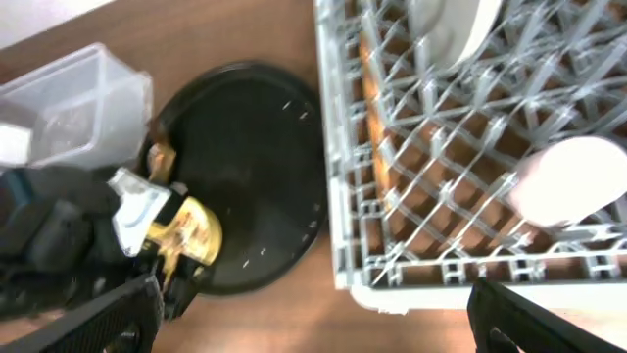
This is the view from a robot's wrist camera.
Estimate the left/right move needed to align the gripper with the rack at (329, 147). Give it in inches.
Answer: 0.7 to the right
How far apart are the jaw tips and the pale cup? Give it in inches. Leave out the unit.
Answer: 10.3
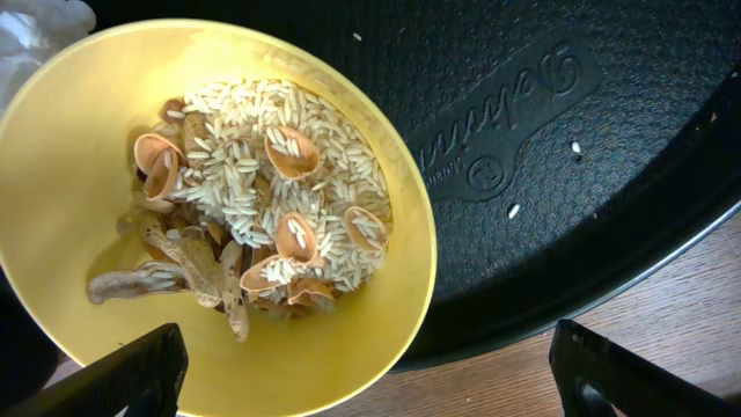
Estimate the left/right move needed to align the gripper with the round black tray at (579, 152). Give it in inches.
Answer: 3.1 to the right
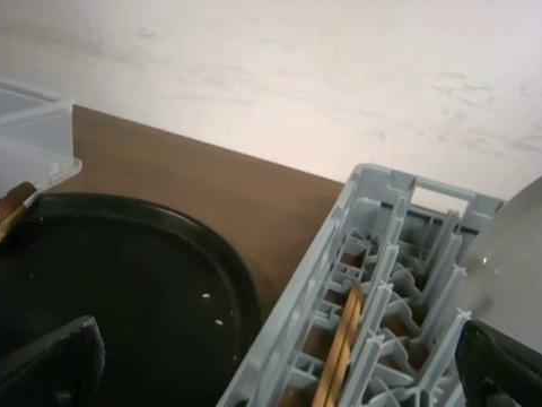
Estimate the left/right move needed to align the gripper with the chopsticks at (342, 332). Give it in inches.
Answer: 2.2 to the right
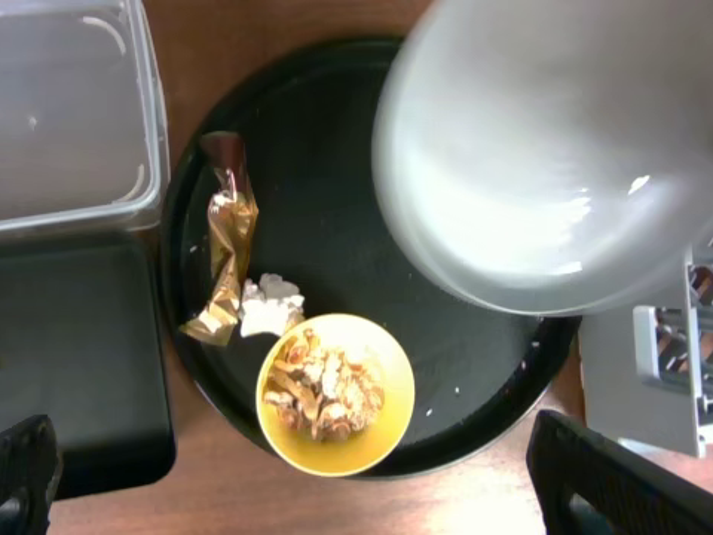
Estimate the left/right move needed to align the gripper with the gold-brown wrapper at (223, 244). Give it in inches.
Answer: 2.2 to the left
